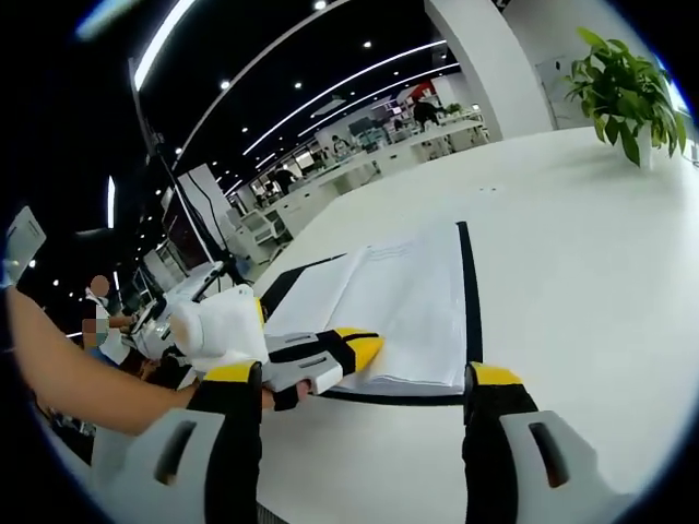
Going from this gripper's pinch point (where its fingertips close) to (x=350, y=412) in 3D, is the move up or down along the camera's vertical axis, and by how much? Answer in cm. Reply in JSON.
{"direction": "down", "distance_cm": 8.2}

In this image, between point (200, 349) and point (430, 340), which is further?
point (430, 340)

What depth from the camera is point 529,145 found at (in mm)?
578

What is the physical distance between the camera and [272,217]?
3.144 metres

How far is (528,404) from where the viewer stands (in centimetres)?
8.1

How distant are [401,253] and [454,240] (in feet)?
0.300

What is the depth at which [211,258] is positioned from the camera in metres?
0.499

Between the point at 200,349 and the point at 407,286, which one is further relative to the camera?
the point at 407,286

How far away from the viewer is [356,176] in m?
3.635

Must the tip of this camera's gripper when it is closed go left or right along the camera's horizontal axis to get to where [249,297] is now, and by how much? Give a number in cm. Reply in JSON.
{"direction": "left", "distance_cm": 8.7}

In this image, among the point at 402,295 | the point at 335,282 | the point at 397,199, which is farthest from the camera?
the point at 397,199

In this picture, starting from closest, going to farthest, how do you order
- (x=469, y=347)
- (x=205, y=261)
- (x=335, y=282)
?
1. (x=469, y=347)
2. (x=335, y=282)
3. (x=205, y=261)

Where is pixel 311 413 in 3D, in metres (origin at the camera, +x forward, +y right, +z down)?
(0.213, -0.051, 0.160)

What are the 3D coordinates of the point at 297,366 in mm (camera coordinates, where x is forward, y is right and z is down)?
(183, -53, 87)

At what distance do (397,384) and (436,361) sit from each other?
4.1 centimetres

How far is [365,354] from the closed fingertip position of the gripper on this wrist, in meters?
0.093

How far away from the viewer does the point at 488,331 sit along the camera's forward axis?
19.6cm

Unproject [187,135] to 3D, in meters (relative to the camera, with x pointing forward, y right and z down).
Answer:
(2.485, -2.754, -2.115)

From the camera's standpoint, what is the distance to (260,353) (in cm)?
14.8

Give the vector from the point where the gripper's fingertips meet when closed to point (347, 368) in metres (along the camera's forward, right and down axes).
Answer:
(0.070, -0.014, 0.030)

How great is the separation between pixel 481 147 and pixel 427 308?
35.11 inches

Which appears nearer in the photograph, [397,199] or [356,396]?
[356,396]

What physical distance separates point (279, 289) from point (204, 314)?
42.0cm

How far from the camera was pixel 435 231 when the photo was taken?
0.389 m

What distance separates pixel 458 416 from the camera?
0.146 metres

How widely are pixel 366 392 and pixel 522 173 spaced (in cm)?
58.3

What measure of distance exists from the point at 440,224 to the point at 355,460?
0.404 m
